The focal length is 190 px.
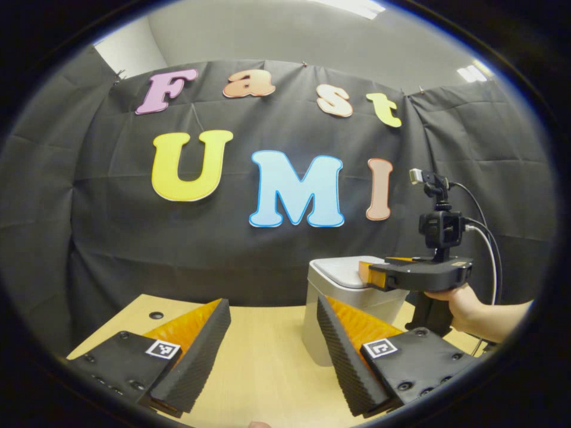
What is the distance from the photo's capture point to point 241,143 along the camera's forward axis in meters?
0.70

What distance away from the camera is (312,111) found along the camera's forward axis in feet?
2.47

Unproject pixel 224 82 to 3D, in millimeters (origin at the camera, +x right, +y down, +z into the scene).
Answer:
(-270, -724, 671)

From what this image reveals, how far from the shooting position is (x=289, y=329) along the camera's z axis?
556 millimetres

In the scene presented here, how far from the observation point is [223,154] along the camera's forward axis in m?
0.68

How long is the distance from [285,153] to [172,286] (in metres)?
0.78

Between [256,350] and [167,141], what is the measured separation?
918 millimetres

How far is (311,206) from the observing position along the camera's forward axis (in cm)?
74.4

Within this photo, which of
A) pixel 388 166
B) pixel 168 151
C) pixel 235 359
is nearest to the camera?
pixel 235 359

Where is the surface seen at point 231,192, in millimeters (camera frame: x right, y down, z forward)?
(-204, -92, 692)

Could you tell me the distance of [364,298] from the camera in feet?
0.93

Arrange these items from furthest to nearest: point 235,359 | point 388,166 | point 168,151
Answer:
1. point 388,166
2. point 168,151
3. point 235,359

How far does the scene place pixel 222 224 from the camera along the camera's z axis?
68.5 centimetres

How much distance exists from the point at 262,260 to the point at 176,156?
585 mm

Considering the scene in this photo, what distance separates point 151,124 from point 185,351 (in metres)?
0.93

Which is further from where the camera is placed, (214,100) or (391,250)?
(391,250)

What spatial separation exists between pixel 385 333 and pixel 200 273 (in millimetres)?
731

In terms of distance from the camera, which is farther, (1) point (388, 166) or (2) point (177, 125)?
(1) point (388, 166)

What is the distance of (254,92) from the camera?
705 millimetres

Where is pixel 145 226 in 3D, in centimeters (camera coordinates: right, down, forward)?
(-55.4, 5.3, 60.7)

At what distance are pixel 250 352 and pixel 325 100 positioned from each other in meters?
1.18

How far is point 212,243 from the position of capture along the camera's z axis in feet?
2.22
